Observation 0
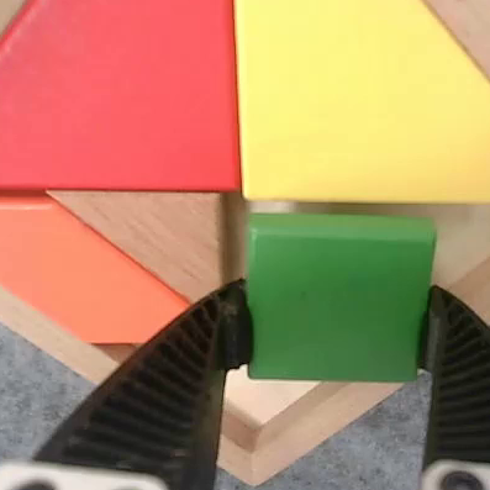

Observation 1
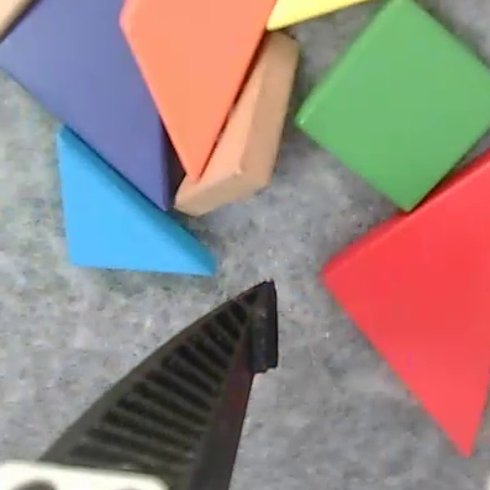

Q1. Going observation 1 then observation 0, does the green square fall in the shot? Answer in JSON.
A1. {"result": "yes"}

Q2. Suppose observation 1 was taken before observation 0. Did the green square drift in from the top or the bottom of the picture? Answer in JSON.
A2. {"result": "the top"}

